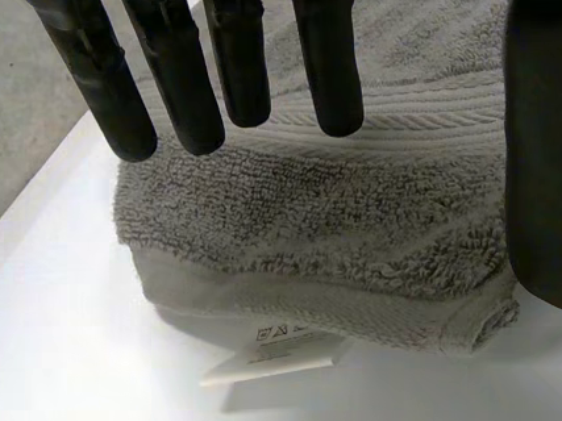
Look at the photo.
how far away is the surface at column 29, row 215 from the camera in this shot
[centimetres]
53.3
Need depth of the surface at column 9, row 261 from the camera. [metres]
0.491
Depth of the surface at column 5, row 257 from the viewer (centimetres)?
49.8
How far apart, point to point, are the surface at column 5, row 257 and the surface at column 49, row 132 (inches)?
7.0
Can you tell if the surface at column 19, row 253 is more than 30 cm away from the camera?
Yes
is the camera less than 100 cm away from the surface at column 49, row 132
Yes
